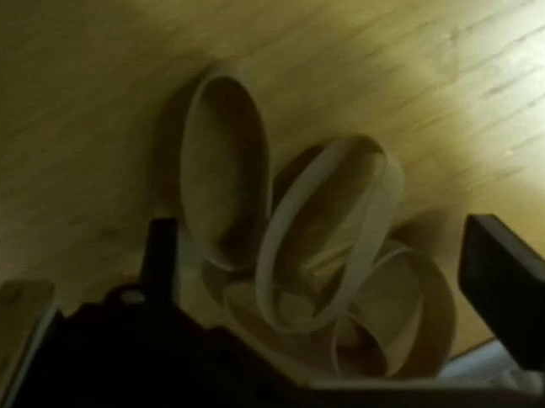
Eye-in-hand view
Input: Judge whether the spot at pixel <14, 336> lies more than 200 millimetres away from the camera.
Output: No.
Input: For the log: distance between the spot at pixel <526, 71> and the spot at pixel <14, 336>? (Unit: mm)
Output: I'd say 136 millimetres.
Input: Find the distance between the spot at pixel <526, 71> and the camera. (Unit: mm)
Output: About 163 millimetres.
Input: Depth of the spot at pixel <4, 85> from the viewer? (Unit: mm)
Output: Roughly 156 millimetres from the viewpoint.
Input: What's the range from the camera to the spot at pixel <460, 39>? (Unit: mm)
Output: Approximately 159 millimetres.
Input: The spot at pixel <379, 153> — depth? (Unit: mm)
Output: The camera is 169 millimetres from the spot at pixel <379, 153>.
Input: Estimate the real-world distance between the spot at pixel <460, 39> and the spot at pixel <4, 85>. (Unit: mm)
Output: Looks like 118 millimetres.
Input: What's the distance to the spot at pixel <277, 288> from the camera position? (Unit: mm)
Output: 185 millimetres, roughly.
